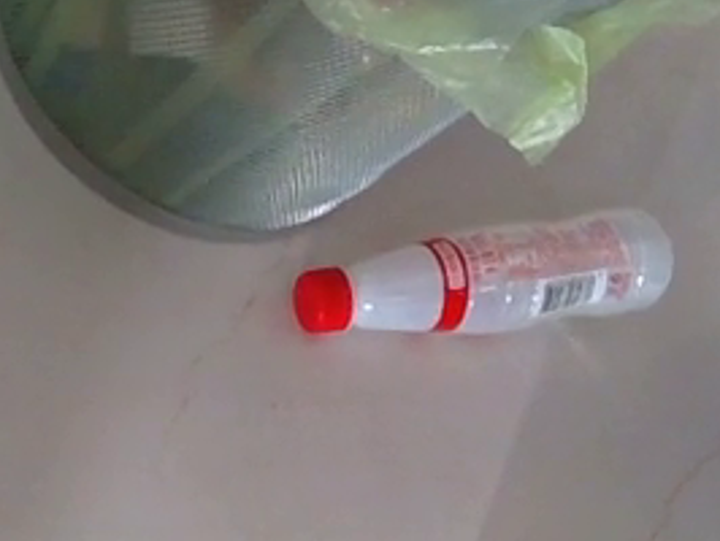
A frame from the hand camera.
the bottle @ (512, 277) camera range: 513 millimeters
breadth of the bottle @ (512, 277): 49 millimeters
